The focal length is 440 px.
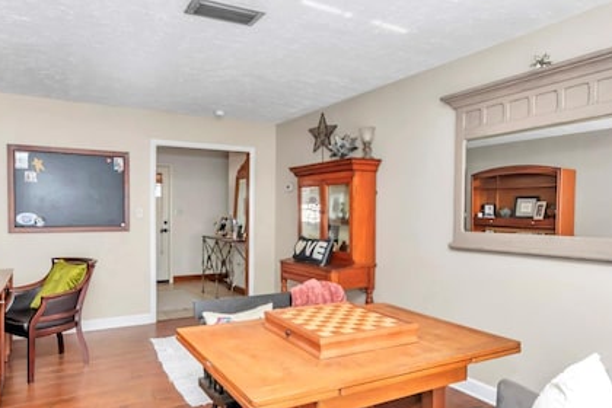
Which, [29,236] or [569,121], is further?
[29,236]

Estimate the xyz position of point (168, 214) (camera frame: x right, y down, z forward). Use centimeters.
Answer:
(-230, 19, 725)

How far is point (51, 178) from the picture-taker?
168 inches

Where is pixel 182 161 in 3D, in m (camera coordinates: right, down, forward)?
(-2.06, -0.71, 7.31)

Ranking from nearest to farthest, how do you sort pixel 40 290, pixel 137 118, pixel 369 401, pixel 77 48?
pixel 369 401 → pixel 77 48 → pixel 40 290 → pixel 137 118

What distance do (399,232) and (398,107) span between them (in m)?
1.04

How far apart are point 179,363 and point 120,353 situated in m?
0.65

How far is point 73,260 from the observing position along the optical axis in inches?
156

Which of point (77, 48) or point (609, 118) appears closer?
point (609, 118)

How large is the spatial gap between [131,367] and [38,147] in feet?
7.70

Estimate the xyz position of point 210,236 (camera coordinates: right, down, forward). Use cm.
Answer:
(-162, 56, 741)

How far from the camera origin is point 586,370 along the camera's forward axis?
1.34 m

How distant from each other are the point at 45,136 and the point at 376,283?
11.4ft

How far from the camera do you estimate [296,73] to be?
11.6 feet

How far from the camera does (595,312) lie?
8.08 feet

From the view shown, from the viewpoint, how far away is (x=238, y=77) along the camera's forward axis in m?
3.63

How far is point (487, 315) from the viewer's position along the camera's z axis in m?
3.02

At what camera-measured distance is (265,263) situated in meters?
5.56

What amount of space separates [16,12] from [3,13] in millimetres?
86

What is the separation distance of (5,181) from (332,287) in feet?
11.1

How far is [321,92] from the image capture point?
4.10 metres

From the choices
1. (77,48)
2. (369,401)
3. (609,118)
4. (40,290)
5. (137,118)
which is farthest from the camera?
(137,118)

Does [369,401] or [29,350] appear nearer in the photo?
[369,401]
